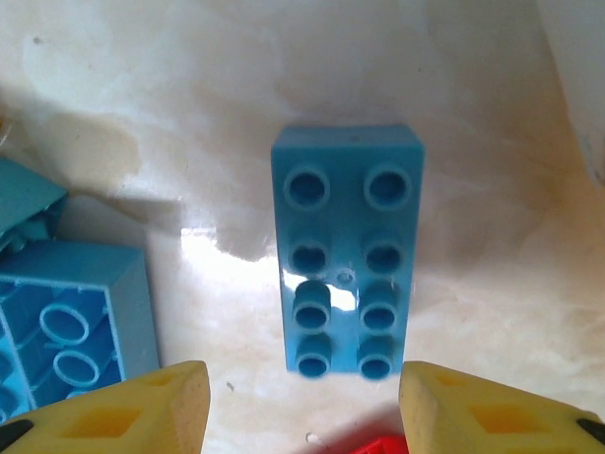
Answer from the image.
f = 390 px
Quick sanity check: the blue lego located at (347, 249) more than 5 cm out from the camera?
yes
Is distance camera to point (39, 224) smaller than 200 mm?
yes
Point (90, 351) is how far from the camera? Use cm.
Approximately 10.6 cm.
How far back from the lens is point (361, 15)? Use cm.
I'd estimate 8.5 cm.
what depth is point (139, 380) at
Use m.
Roughly 0.078 m.
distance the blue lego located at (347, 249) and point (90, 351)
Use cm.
Somewhere around 7.7 cm.
